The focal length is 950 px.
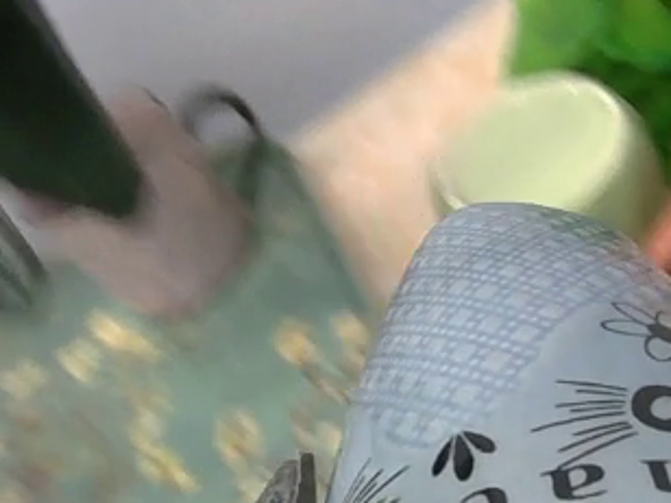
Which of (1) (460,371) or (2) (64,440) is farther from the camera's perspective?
(2) (64,440)

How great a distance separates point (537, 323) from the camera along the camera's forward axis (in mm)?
117

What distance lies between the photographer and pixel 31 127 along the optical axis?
0.24 metres

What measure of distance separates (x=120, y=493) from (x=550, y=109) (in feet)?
0.87

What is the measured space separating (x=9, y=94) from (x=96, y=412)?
27.7 cm

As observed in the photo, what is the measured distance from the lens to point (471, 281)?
0.446ft

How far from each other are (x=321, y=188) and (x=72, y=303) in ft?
0.53

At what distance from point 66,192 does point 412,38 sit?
1.336ft

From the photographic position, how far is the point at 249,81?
0.60 m

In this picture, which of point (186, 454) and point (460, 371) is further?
point (186, 454)

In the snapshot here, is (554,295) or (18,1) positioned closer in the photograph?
(554,295)

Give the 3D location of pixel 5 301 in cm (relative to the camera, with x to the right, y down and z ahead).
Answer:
(-6.2, 1.0, 18.1)

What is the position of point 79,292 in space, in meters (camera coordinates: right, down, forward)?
(-0.147, 0.025, 0.558)

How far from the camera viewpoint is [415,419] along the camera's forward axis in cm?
10.9

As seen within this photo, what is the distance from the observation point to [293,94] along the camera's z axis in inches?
24.28

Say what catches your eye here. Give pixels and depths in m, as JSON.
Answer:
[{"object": "grey mug", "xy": [563, 419], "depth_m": 0.096}]

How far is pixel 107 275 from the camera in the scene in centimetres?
48.2

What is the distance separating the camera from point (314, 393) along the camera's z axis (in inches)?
16.96
